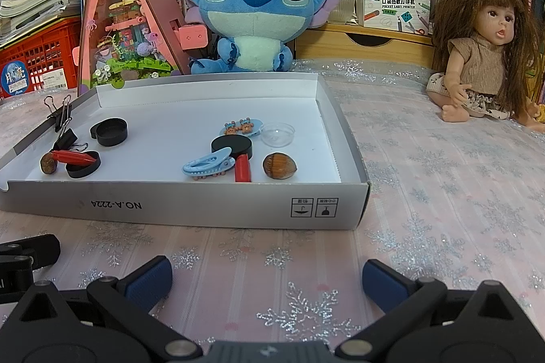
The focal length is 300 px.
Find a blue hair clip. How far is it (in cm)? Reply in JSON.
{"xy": [209, 166], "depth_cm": 21.5}
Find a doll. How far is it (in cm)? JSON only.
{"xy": [483, 62], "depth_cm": 32.2}
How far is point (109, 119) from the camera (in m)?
0.273
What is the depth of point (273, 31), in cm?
33.4
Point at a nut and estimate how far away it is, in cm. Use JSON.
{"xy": [279, 166], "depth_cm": 21.3}
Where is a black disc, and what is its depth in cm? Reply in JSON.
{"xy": [232, 146], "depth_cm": 24.0}
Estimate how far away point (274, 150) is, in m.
0.255
